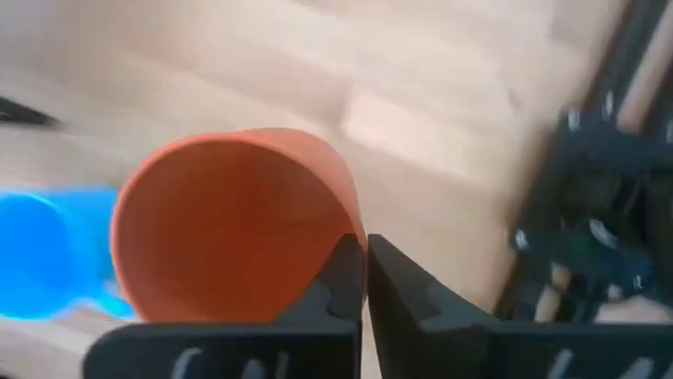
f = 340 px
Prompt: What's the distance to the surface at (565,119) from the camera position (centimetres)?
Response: 26.5 centimetres

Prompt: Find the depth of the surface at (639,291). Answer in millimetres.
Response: 269 millimetres

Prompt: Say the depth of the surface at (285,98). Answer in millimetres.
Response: 288 millimetres

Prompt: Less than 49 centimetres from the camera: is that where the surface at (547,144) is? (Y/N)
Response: Y

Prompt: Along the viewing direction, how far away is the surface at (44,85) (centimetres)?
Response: 29.4 centimetres

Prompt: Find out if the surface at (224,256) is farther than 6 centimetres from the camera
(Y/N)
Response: Y

